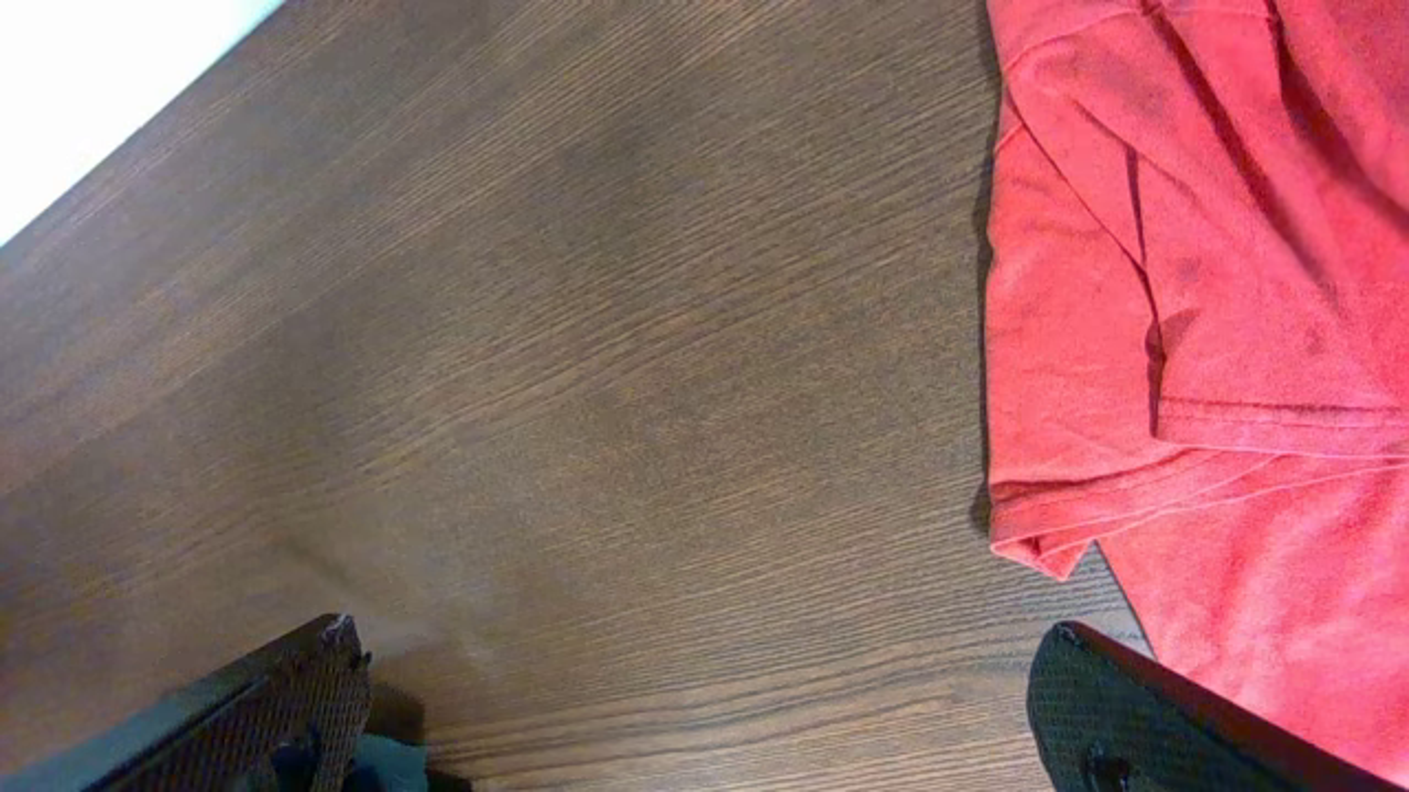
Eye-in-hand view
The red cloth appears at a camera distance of 9.0 inches.
